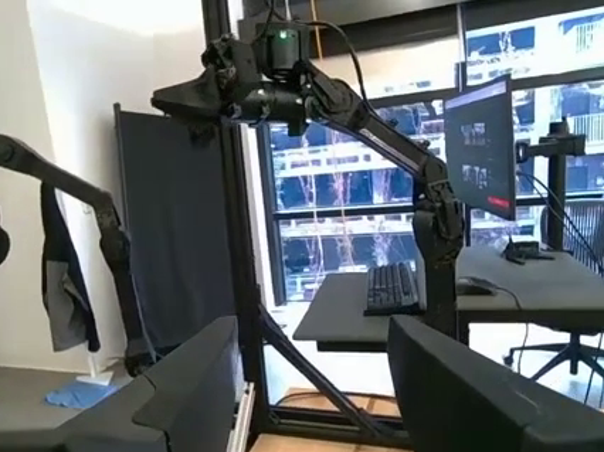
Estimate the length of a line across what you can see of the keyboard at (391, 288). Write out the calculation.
Real size ≈ 14.8 cm
Opposite edges: (367, 290), (415, 287)
Apparent size = sqrt((415 - 367)^2 + (290 - 287)^2) = 48 px
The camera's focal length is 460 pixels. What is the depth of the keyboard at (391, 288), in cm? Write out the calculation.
Depth = focal length * real size / apparent size = 460 * 14.8 / 48 = 141.8 cm
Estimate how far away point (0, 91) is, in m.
2.978
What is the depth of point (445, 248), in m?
0.689
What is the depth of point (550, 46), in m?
3.303
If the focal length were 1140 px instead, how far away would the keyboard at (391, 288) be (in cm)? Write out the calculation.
Depth = focal length * real size / apparent size = 1140 * 14.8 / 48 = 351.5 cm
